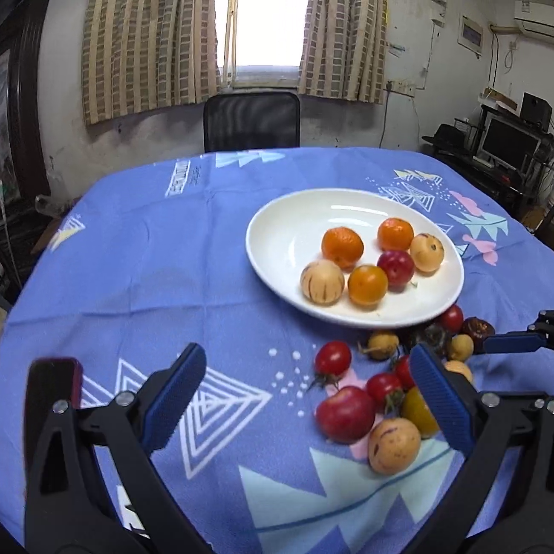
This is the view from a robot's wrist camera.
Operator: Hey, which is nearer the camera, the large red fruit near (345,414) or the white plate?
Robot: large red fruit
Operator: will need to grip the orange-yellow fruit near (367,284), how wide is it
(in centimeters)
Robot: 3.7
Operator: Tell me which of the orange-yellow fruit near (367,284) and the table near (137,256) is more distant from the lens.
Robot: table
